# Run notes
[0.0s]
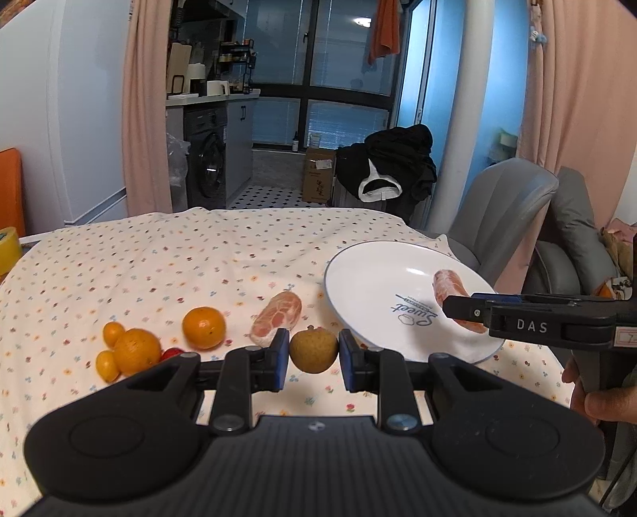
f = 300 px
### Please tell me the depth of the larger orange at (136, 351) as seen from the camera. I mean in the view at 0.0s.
198 millimetres

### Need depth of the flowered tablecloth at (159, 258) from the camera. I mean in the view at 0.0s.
359 millimetres

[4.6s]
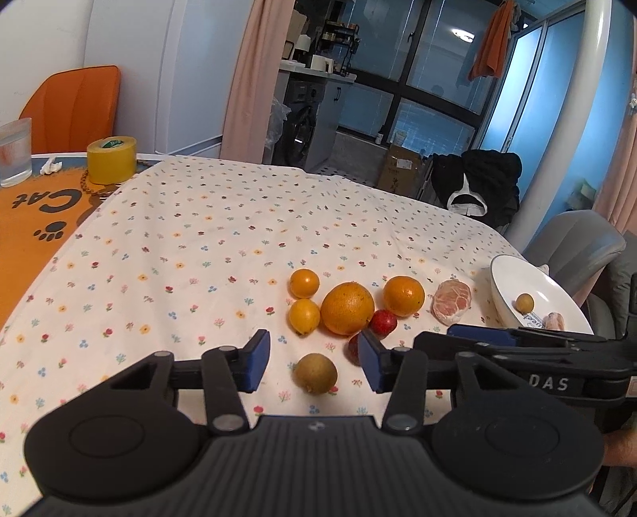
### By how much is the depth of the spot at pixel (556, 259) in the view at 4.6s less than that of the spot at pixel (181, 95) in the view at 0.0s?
376 millimetres

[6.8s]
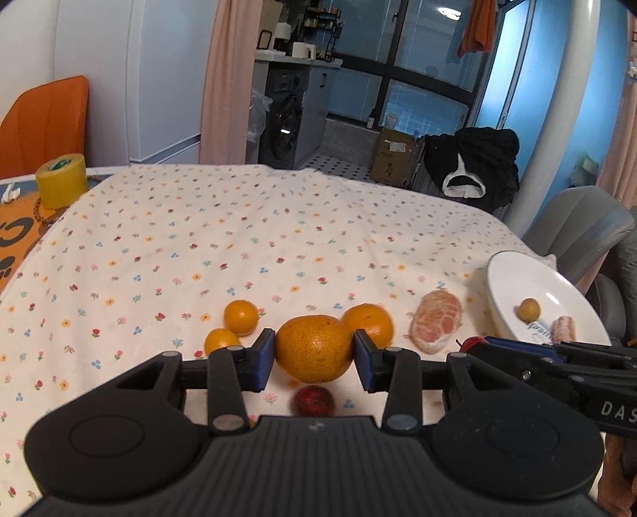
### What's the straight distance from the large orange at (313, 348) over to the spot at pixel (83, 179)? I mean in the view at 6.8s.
393 millimetres

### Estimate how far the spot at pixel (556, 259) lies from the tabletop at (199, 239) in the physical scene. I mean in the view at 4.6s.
1306 millimetres

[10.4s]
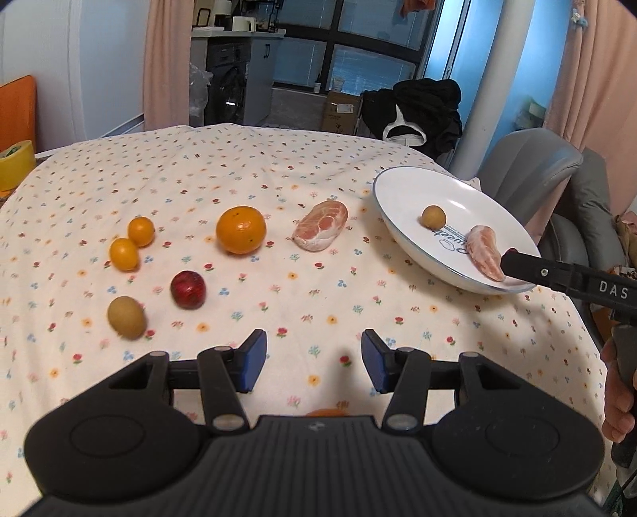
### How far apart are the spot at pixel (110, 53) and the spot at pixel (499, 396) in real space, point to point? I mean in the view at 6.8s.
1037 millimetres

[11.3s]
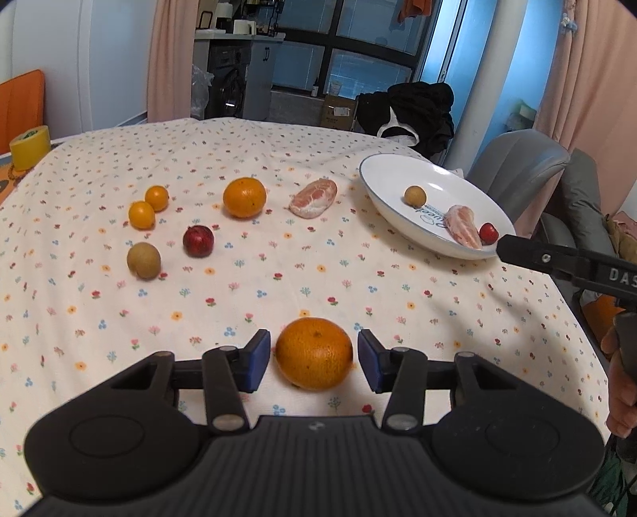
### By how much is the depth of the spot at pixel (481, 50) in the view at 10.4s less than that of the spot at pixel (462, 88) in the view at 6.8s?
935 millimetres

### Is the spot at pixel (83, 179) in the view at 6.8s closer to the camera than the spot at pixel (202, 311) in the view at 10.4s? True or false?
false

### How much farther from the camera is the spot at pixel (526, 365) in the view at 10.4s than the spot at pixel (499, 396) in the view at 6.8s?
141 millimetres

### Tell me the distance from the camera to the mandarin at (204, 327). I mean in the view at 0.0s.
235 millimetres

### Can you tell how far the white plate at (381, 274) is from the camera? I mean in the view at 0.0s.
360 millimetres

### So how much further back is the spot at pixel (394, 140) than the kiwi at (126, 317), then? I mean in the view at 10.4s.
959 millimetres

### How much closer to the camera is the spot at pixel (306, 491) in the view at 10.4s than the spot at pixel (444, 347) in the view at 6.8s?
188 millimetres

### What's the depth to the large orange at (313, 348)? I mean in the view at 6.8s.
137 millimetres

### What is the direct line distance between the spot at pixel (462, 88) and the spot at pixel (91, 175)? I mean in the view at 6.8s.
2751 millimetres

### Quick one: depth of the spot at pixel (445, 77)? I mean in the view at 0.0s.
1336 millimetres

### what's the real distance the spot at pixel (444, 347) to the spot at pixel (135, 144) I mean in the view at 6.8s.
912 millimetres

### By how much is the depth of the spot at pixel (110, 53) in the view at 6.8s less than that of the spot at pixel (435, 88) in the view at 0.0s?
955 millimetres

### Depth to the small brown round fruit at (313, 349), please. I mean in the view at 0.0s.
139 millimetres

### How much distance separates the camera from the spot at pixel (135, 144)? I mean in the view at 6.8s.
709 millimetres

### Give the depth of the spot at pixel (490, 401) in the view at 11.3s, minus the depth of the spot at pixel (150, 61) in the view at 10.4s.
-721 millimetres

